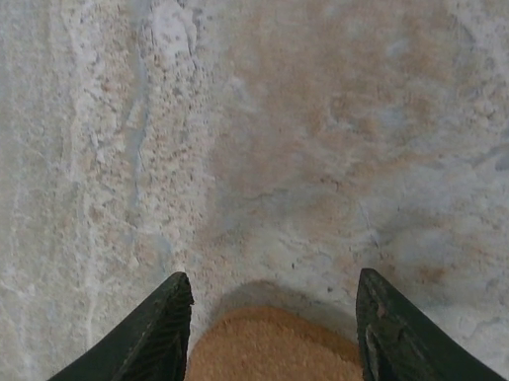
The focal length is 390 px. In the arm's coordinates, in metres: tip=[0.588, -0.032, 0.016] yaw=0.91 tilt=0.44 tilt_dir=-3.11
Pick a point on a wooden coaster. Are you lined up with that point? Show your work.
Wooden coaster: pixel (258, 346)
Spot straight below the gripper: (282, 277)
Error right in the image ≈ -0.005 m
Error up in the image ≈ -0.016 m
Image right, in the arm's axes = (cos(yaw), sin(yaw)) = (cos(0.91), sin(0.91)) = (0.614, 0.790)
Image up, in the arm's axes = (-sin(yaw), cos(yaw)) = (-0.790, 0.614)
Move = error right * image right + error up * image up = -0.005 * (0.614, 0.790) + (-0.016) * (-0.790, 0.614) = (0.010, -0.014) m
Target = tip + move = (0.588, -0.032) + (0.010, -0.014) = (0.598, -0.046) m
Length of the move = sqrt(0.010^2 + (-0.014)^2) = 0.017 m
Lined up (within 0.02 m)? 0.017 < 0.02, so yes
